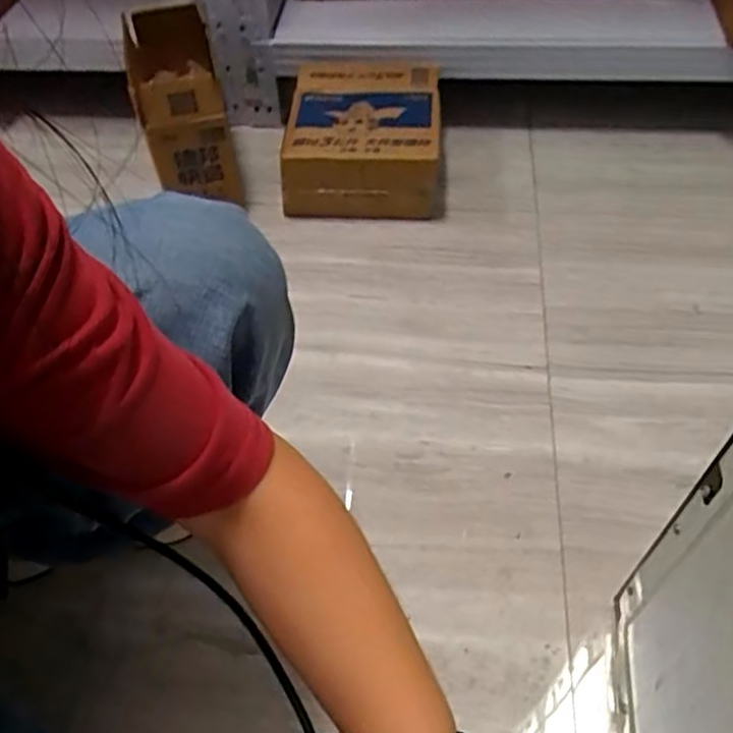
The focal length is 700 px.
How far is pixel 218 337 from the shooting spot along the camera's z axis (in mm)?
363

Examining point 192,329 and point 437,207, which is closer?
point 192,329

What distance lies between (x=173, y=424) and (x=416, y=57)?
0.852m

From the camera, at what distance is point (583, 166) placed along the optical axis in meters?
1.004

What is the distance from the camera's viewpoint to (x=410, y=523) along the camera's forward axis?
2.197 feet

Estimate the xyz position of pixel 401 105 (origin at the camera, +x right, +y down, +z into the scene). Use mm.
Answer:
(48, -355, 946)

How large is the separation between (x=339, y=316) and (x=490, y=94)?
436mm

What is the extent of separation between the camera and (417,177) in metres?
0.892

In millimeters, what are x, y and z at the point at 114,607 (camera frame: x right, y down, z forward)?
(-226, 216, 626)

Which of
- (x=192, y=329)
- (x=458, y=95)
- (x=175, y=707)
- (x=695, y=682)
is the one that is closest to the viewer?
(x=192, y=329)

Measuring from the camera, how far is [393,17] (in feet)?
3.395

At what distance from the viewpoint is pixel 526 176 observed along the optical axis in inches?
39.08

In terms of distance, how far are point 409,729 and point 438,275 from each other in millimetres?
643

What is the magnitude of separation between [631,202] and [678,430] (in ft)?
1.161

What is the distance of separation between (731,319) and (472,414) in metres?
0.330

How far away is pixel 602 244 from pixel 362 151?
32.8 centimetres

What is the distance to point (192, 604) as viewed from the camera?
2.060ft

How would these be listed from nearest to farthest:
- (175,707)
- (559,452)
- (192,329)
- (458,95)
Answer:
(192,329) < (175,707) < (559,452) < (458,95)

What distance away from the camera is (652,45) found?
917mm

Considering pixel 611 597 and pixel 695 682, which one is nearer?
pixel 695 682

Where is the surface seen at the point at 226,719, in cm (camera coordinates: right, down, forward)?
(-11.6, 29.1, 57.6)

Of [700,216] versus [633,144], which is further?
[633,144]

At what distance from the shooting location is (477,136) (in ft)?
3.460
